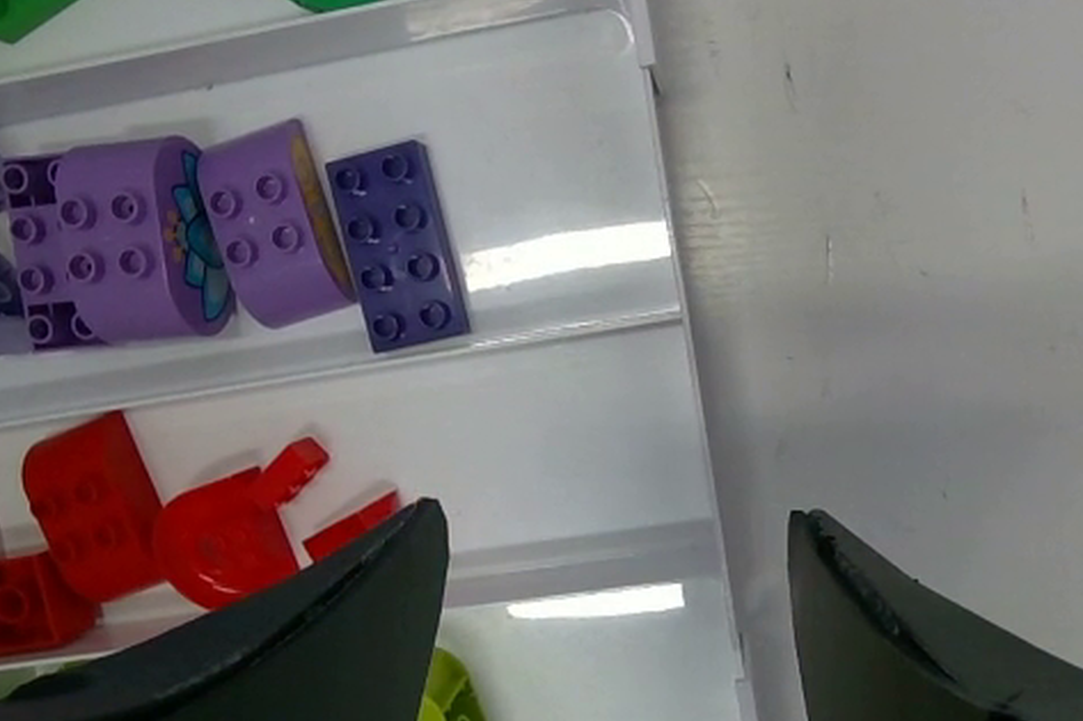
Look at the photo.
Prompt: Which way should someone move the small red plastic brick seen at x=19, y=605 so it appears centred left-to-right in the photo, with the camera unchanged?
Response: right

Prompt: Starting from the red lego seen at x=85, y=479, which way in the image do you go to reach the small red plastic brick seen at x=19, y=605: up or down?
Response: down

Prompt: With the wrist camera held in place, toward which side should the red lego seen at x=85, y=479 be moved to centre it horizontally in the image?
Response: right

